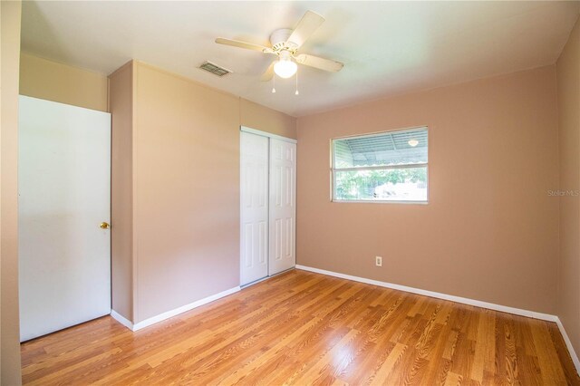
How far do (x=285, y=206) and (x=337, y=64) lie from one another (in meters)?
2.46

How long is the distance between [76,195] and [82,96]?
3.09 ft

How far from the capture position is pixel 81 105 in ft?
8.39

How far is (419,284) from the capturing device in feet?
10.8

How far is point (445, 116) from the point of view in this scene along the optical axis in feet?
10.2

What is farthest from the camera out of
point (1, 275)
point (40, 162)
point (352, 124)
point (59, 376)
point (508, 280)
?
point (352, 124)

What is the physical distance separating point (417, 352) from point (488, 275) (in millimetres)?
1382

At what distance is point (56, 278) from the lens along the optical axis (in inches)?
94.8

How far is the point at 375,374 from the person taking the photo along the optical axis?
1.87m

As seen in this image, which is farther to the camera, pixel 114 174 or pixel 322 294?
pixel 322 294

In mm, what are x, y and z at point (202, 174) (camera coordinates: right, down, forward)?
(-970, -206, 3010)

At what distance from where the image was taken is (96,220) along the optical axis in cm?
263

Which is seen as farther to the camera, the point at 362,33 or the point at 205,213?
the point at 205,213

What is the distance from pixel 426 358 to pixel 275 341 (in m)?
1.18

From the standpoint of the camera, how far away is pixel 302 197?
434cm

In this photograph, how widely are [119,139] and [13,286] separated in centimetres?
155

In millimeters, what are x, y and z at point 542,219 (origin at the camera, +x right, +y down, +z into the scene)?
(2415, 256, 2596)

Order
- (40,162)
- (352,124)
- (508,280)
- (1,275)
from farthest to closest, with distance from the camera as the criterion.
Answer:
1. (352,124)
2. (508,280)
3. (40,162)
4. (1,275)

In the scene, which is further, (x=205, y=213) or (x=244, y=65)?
(x=205, y=213)

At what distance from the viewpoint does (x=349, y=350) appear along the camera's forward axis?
85.0 inches

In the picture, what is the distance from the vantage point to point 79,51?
2260mm

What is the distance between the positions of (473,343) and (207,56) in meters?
3.32

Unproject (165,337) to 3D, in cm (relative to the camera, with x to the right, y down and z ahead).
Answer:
(-108, 125, 235)
